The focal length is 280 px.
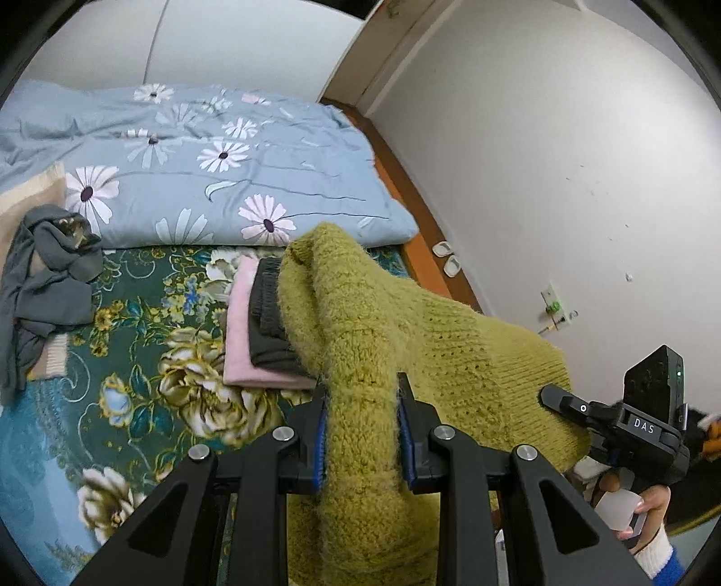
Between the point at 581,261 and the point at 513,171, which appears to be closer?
the point at 581,261

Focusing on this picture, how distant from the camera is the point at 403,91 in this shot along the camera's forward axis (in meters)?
2.284

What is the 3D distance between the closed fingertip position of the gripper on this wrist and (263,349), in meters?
0.301

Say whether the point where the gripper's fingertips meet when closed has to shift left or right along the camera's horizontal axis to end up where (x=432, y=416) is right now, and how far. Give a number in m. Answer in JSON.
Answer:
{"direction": "right", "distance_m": 0.026}

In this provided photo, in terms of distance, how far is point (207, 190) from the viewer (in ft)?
1.636

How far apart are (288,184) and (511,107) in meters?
1.883

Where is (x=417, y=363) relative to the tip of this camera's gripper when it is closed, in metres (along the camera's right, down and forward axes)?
(0.030, -0.006, 0.008)

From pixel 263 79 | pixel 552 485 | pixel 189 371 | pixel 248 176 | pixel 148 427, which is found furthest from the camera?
pixel 263 79

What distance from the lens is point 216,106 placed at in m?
0.713

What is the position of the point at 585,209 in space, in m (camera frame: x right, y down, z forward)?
(1.296, -0.561, 1.115)

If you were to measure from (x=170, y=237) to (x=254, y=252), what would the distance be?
18.9cm

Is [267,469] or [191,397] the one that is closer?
[267,469]

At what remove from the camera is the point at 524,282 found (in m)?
1.499

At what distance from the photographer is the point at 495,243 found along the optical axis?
1.671 m

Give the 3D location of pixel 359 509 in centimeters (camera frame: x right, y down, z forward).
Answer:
(0.0, 6.4, 7.1)

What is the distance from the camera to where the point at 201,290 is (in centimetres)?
46.0

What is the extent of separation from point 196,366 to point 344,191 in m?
0.570

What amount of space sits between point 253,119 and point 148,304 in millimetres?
760

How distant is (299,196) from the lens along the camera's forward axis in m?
0.624

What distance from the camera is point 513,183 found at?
1506 mm

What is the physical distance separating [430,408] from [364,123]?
3.309 metres

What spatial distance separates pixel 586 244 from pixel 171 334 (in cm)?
180.9

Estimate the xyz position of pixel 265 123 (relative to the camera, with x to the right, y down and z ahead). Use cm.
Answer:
(-33.0, -65.1, 78.0)

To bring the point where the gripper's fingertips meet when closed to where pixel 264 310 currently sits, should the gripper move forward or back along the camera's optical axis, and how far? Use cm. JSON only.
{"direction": "forward", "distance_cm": 26.9}

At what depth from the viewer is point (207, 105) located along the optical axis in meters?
0.695

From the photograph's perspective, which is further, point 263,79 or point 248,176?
point 263,79

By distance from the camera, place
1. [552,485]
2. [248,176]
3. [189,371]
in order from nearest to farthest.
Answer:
[552,485] < [189,371] < [248,176]
